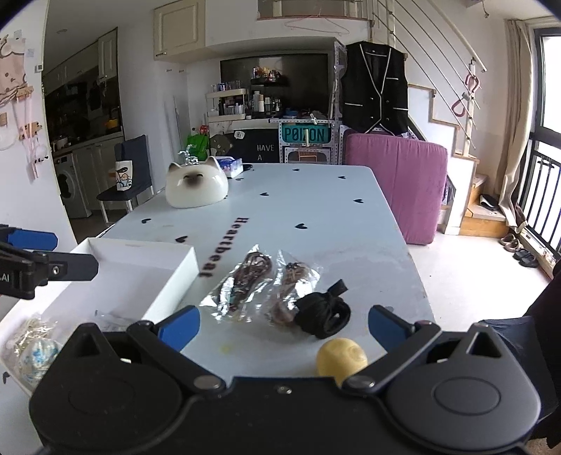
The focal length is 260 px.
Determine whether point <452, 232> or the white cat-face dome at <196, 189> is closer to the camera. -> the white cat-face dome at <196, 189>
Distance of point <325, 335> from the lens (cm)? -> 28.6 cm
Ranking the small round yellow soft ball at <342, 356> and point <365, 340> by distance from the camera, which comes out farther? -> point <365, 340>
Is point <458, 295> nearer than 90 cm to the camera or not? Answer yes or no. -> no
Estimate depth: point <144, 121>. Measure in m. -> 1.843 m
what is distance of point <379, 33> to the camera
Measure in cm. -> 129.2 cm
